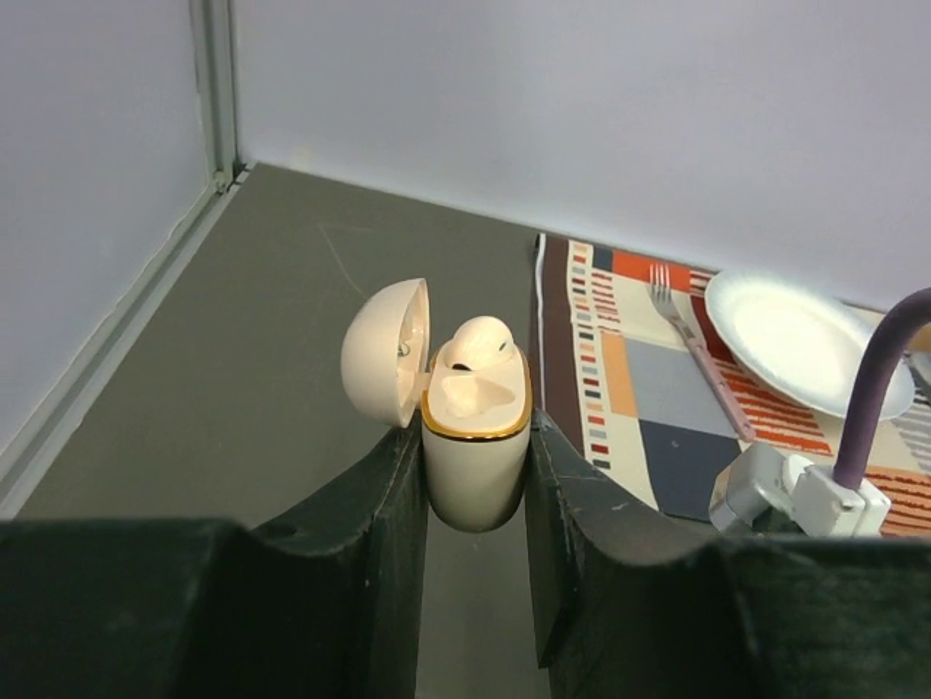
viewer distance to the lid (m)	0.113
the white earbud span across (m)	0.016
direct distance the lid located at column 386, row 342–the charging case located at column 473, row 411 (m)	0.023
